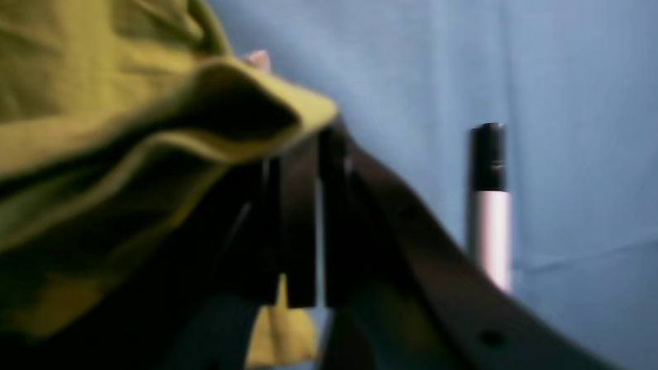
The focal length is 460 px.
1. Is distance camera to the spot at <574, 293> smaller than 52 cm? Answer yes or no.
yes
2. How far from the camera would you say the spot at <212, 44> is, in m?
0.204
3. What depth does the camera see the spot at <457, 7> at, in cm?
28.2
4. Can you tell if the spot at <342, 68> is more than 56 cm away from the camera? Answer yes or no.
no
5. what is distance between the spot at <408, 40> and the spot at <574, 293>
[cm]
20.3
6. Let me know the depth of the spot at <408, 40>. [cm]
26.2
